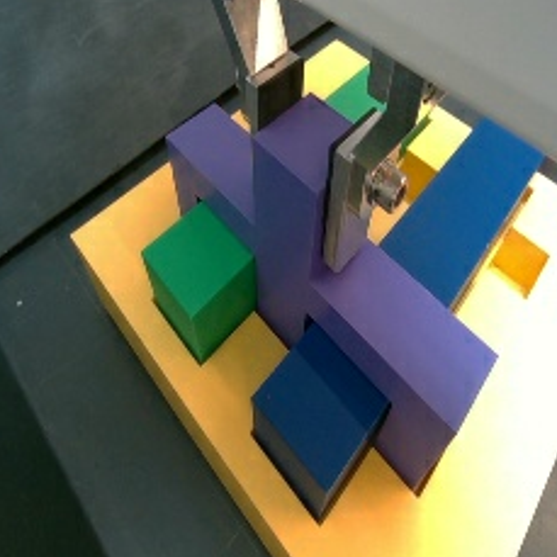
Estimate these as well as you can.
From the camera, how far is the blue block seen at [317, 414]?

The blue block seen at [317, 414] lies at roughly 5.3in from the camera.

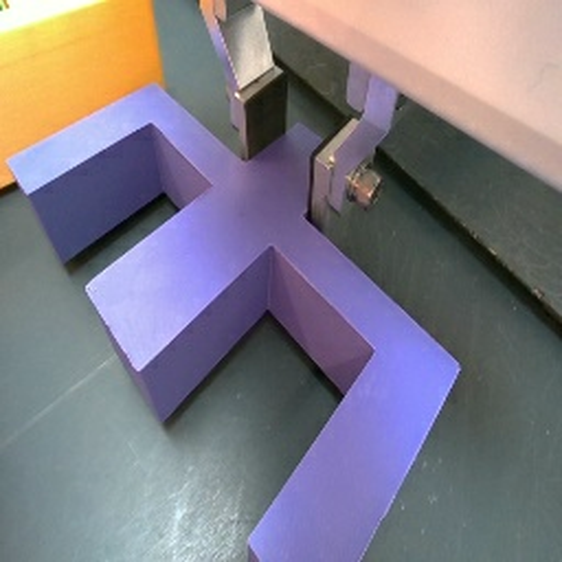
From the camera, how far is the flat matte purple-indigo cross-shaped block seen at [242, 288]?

The flat matte purple-indigo cross-shaped block seen at [242, 288] lies at roughly 4.7in from the camera.

